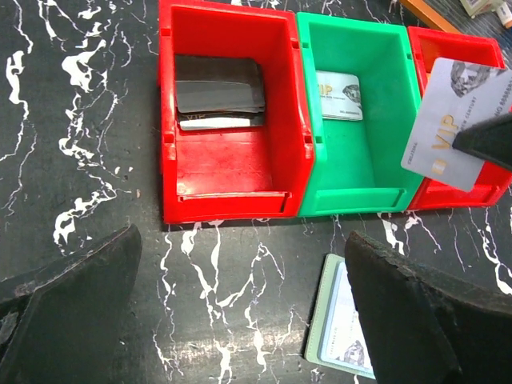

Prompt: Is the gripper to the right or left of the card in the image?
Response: left

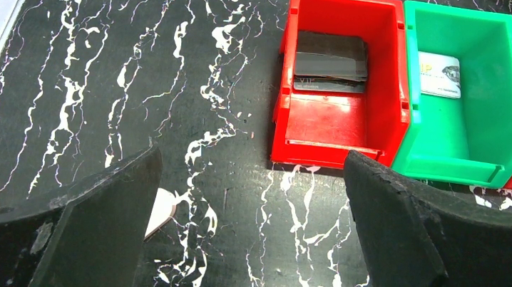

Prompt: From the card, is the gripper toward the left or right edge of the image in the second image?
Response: left

